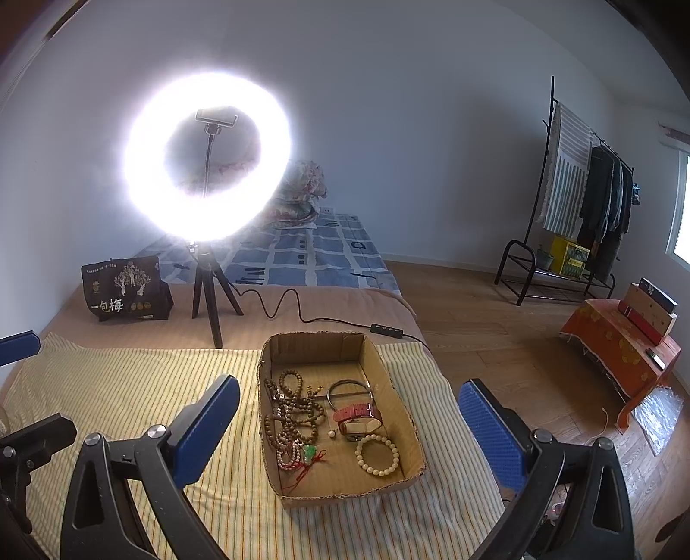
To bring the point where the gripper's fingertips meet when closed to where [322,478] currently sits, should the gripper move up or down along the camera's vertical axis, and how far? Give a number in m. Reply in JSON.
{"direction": "down", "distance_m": 0.183}

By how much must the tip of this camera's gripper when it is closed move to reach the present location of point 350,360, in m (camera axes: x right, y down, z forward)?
(0.005, 0.072, 0.337)

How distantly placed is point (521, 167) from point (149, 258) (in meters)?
2.310

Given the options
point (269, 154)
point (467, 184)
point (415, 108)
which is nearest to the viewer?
point (269, 154)

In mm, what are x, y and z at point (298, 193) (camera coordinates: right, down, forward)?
(-220, -479, 1122)

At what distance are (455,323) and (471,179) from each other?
110.2 centimetres

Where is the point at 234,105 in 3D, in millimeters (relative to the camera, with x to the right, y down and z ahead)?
(-172, -298, 299)

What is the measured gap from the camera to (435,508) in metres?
0.243

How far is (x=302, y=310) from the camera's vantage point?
1.996 ft

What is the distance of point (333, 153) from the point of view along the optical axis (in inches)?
58.90

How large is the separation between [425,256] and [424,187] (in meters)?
0.523

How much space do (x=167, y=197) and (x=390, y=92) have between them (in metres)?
1.609

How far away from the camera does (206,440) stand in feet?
0.251

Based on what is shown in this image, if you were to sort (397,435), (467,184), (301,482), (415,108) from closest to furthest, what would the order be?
(301,482) < (397,435) < (415,108) < (467,184)

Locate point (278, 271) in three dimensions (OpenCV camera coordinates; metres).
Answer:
(-0.211, -0.088, 0.801)

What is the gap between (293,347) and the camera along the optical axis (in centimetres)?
43.2

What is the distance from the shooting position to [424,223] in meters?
1.782

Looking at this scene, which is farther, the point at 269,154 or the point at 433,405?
the point at 433,405

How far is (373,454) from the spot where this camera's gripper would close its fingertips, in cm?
24.9

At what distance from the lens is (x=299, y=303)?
631 mm

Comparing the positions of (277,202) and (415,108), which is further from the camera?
(415,108)

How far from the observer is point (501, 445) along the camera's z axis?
6.9 cm

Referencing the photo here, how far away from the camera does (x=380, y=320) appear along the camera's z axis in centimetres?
61.1

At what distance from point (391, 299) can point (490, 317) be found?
0.965 meters

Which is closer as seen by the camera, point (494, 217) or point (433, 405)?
point (433, 405)

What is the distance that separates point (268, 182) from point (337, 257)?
590 millimetres

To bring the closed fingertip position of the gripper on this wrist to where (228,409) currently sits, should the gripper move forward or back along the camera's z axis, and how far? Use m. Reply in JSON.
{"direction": "back", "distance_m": 0.031}
